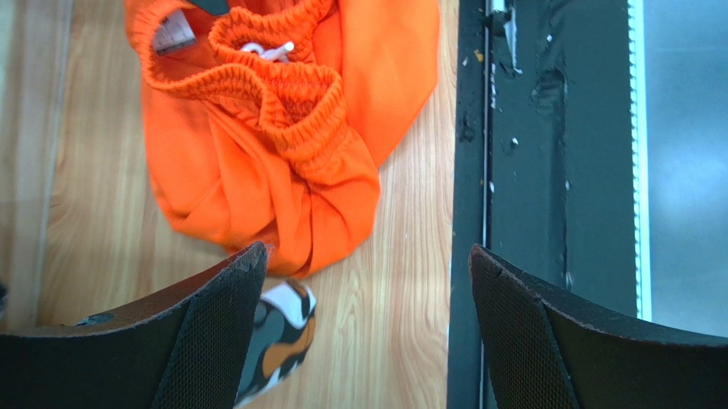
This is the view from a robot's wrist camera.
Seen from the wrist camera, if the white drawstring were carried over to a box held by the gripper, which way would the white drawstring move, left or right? right
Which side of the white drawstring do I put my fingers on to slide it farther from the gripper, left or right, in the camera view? right
